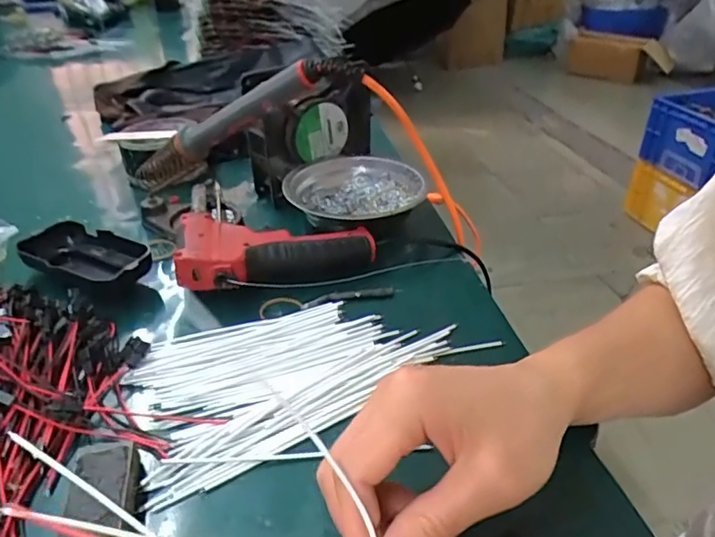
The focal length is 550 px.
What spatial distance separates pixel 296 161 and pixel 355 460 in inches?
15.15

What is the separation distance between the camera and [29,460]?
11.30 inches

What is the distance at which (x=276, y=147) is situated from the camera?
0.506m

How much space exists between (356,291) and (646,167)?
1771 millimetres

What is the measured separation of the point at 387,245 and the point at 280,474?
21.0cm

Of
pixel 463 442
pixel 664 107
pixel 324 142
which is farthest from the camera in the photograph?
pixel 664 107

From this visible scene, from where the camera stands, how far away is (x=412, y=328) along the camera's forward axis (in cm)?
37.6

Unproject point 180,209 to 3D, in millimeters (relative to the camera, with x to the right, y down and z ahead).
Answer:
(-165, -55, 515)

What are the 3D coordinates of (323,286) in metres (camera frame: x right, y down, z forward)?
(-0.025, 0.013, 0.404)

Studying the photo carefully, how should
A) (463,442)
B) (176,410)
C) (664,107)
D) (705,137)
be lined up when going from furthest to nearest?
(664,107) → (705,137) → (176,410) → (463,442)

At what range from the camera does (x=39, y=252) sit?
44.9 cm

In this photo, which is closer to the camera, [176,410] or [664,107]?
[176,410]

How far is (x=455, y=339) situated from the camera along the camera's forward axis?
0.370m

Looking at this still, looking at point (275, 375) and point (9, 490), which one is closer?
point (9, 490)

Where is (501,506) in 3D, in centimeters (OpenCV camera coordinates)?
(5.4, 9.0, 20.8)

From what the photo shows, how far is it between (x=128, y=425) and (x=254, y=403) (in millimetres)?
71

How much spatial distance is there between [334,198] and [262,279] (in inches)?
5.89

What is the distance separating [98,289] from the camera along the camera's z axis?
15.62 inches

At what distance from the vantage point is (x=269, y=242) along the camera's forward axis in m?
0.422

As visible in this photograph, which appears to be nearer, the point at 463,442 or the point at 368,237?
the point at 463,442

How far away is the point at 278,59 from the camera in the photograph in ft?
2.802

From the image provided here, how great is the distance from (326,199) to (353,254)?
11.4 centimetres

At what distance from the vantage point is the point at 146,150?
0.565 meters
